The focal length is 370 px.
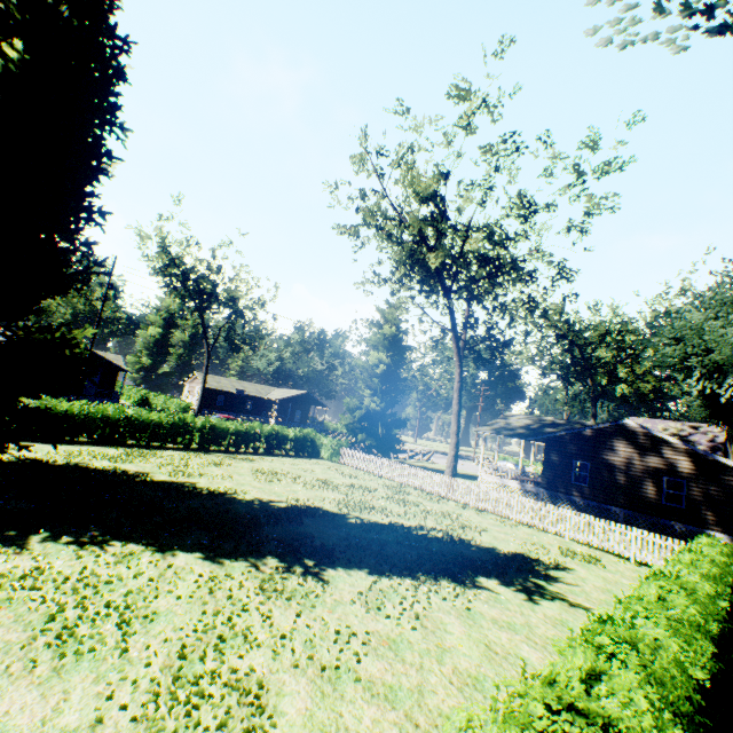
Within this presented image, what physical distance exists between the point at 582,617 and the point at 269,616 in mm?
7810

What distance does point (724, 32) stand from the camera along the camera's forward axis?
22.8 feet

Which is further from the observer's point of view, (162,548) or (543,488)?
(543,488)

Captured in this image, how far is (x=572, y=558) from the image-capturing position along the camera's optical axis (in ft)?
46.6

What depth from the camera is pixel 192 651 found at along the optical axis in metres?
5.71

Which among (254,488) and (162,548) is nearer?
(162,548)

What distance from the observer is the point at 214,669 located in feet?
17.6

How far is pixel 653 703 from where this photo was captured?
12.6ft

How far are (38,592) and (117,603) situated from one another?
1370 mm

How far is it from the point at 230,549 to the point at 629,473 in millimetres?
24626

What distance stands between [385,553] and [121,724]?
315 inches

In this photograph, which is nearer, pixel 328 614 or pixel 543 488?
pixel 328 614

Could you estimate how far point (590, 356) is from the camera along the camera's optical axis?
48531mm

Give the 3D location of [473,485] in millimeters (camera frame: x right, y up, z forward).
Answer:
(6077, -6726, 20797)

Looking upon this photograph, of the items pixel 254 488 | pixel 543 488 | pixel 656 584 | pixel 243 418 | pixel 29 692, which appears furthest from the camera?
pixel 243 418

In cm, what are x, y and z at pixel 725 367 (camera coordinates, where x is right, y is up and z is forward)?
(2402, -4, 2452)

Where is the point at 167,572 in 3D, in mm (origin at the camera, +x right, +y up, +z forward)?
(-4342, -4492, 8008)

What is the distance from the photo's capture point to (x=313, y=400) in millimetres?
65375

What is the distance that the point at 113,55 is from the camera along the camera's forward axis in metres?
13.9

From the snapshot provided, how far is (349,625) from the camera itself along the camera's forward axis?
23.2 ft

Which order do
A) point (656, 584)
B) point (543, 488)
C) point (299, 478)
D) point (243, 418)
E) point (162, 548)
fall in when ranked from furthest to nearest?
point (243, 418) > point (543, 488) > point (299, 478) > point (162, 548) > point (656, 584)

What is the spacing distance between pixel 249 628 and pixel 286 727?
211cm

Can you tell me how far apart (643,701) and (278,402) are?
6544 centimetres
